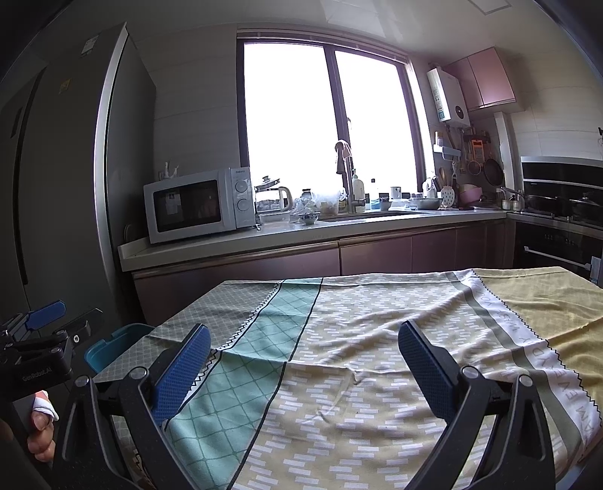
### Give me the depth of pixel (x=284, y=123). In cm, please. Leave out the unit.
130.9

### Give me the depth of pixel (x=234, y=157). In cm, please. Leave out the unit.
115.6

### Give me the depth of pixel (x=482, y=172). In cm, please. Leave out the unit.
152.4

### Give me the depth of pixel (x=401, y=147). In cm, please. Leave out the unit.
159.8

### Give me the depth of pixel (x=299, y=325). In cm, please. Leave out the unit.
33.2

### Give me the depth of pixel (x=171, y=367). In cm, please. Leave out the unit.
7.0

